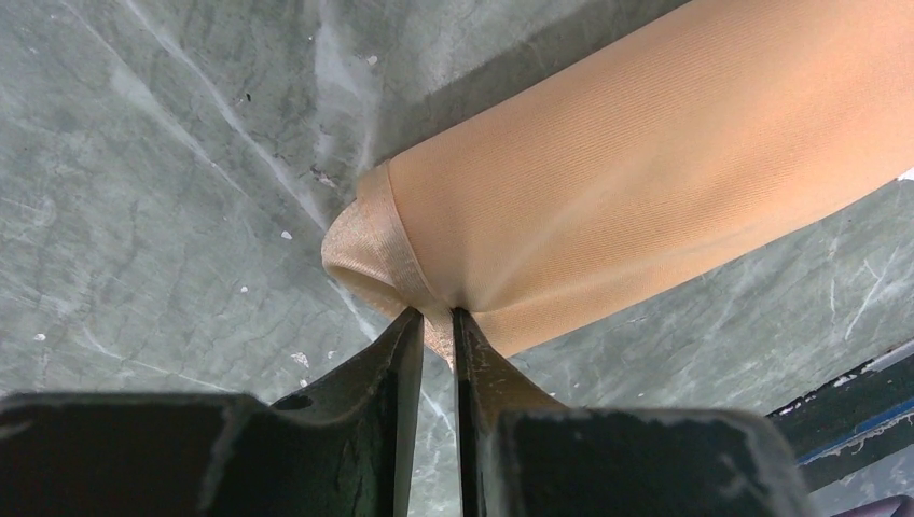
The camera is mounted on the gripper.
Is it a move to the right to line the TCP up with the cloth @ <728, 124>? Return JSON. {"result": true}
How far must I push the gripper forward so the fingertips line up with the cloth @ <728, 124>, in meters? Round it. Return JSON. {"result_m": 0.01}
